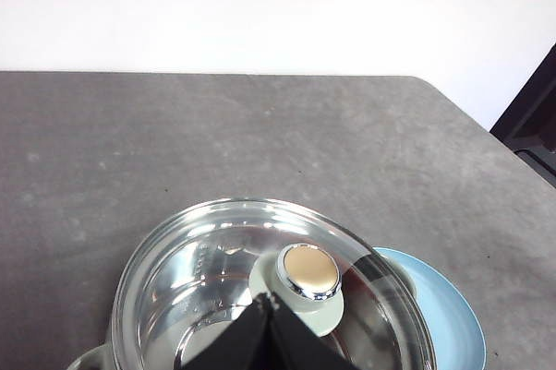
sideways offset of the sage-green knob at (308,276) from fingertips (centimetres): right: 2.7
